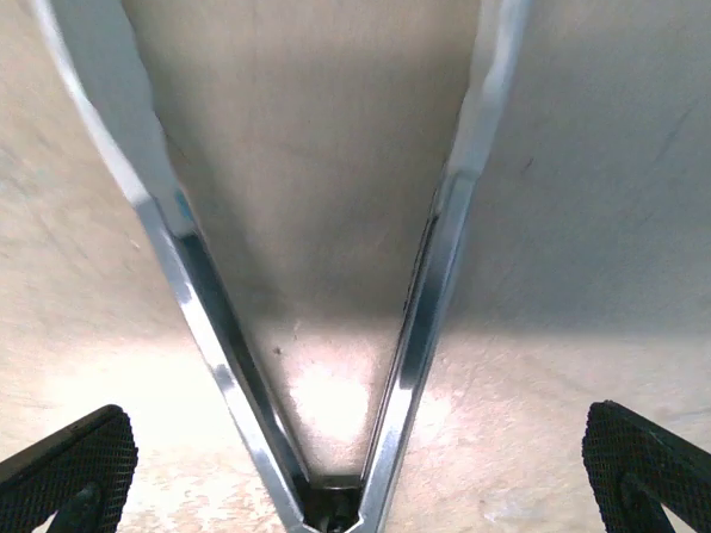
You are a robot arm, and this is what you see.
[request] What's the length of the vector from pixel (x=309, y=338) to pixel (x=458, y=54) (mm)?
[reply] 98
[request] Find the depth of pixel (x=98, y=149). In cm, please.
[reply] 14.2
